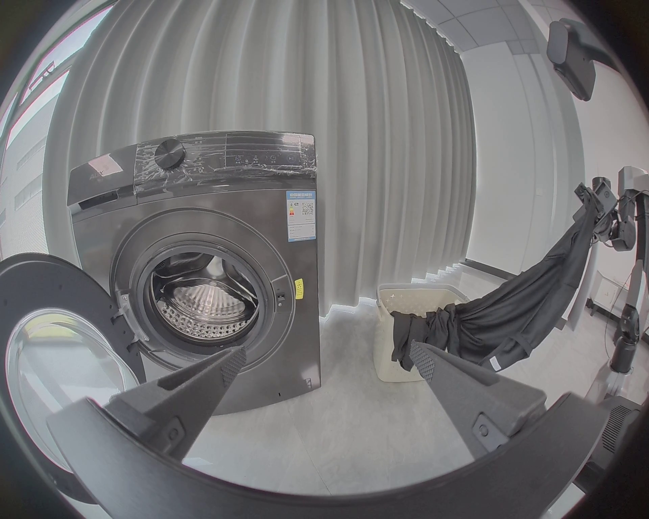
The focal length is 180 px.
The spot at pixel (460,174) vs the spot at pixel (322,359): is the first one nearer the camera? no
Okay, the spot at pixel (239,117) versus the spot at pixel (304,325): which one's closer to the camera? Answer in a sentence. Between the spot at pixel (239,117) and the spot at pixel (304,325), the lens is nearest to the spot at pixel (304,325).
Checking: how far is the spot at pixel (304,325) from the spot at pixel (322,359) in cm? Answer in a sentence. The distance of the spot at pixel (304,325) from the spot at pixel (322,359) is about 41.4 centimetres.
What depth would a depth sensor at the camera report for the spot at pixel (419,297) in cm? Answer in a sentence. Seen from the camera, the spot at pixel (419,297) lies at a depth of 73.5 centimetres.
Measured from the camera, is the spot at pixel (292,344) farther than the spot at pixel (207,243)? yes
